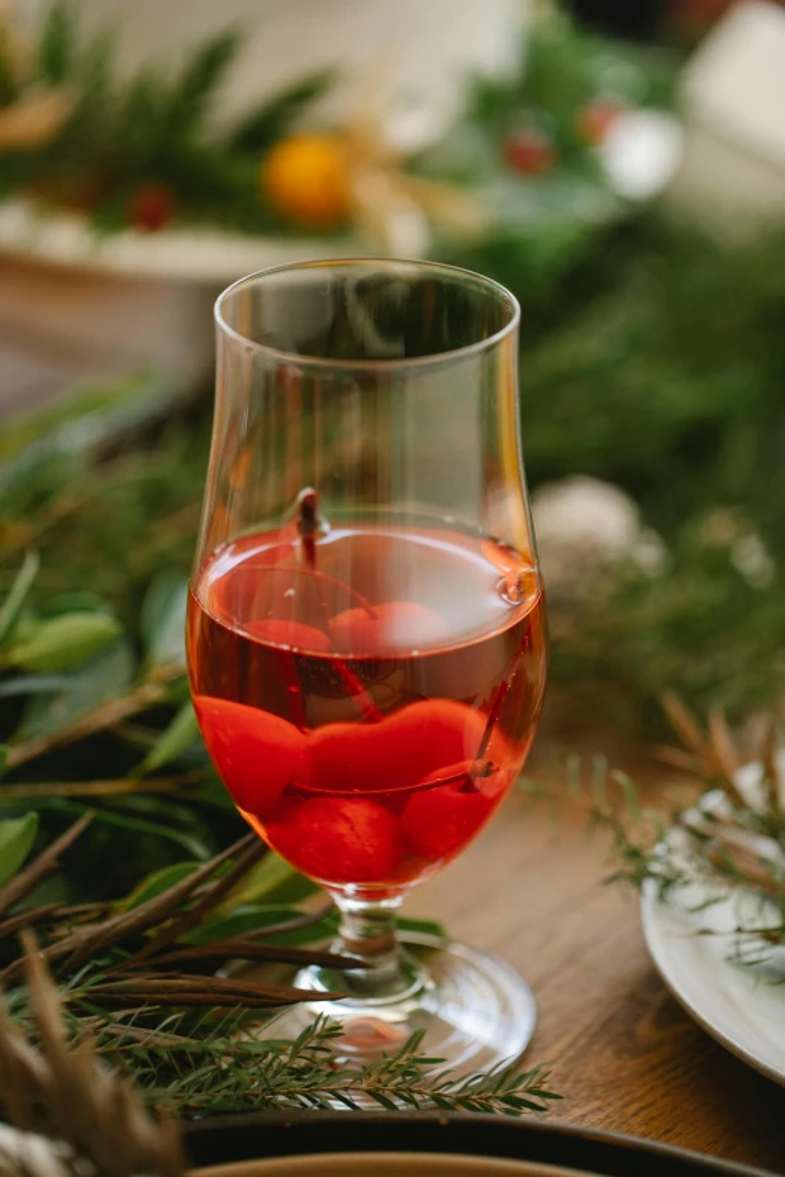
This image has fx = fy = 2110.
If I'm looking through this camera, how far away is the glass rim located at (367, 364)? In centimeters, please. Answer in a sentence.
From the viewpoint of this photo, the glass rim located at (367, 364) is 44.8 cm away.
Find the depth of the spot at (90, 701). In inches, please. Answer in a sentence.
The camera is separated from the spot at (90, 701) by 21.8 in.
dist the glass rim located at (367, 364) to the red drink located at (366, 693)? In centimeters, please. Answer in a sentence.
Going straight from the glass rim located at (367, 364) to the red drink located at (366, 693) covers 7.1 cm.
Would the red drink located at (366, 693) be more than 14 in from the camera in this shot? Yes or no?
yes
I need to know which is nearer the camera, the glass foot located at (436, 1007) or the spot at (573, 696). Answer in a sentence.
In this photo, of the glass foot located at (436, 1007) and the spot at (573, 696), the one closer to the camera is the glass foot located at (436, 1007).
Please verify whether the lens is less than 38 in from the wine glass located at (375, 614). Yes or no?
yes
